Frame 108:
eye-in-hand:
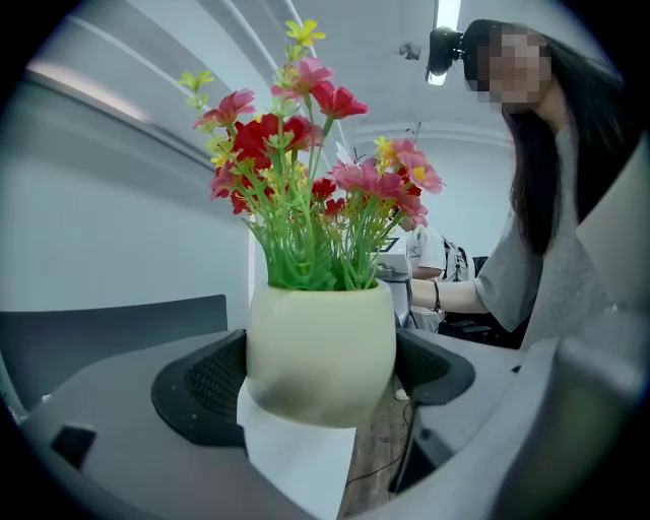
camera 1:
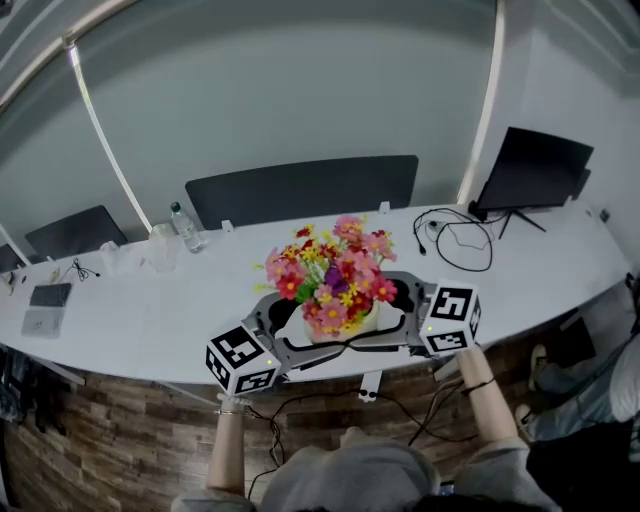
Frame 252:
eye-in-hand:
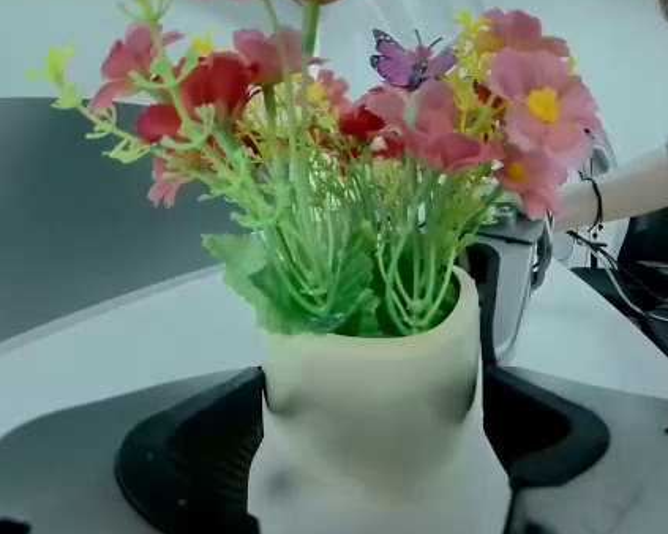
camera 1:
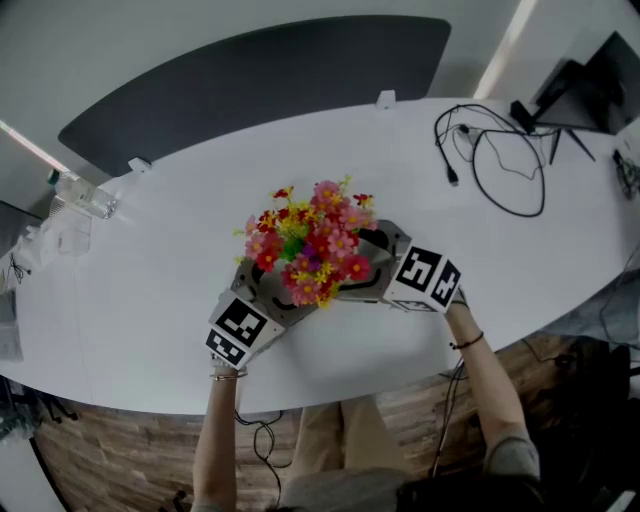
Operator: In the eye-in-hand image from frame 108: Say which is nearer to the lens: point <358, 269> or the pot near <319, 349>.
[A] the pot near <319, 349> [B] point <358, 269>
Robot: A
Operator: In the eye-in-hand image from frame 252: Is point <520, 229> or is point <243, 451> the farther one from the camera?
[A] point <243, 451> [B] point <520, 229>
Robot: B
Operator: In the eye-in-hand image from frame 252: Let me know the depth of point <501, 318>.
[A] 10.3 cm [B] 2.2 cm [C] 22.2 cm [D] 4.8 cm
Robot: A
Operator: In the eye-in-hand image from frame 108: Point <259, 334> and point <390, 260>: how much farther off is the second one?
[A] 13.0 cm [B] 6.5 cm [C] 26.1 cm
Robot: A
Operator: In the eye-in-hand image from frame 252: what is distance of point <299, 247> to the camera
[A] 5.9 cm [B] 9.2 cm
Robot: B
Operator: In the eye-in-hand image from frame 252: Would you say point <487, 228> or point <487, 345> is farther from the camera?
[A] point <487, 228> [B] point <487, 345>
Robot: A
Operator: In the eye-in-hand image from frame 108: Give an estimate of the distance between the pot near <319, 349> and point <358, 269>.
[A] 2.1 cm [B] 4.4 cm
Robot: B
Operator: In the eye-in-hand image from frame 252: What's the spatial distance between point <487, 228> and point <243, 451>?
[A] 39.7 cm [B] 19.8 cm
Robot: B
